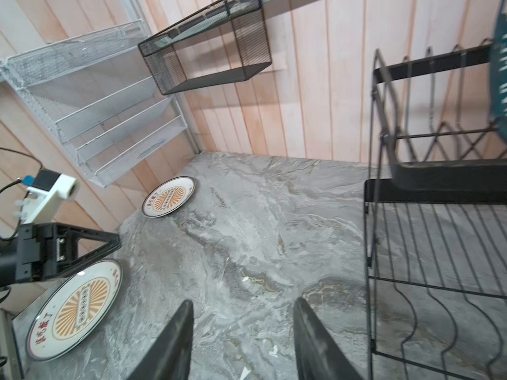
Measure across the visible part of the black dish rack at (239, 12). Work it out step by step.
True span ≈ 33.3 cm
Edges: (142, 56), (266, 34)
Apparent span = √((266 - 142)² + (56 - 34)²) = 126 px
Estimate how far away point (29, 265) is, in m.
0.249
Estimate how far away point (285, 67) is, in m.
0.539
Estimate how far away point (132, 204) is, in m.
0.771
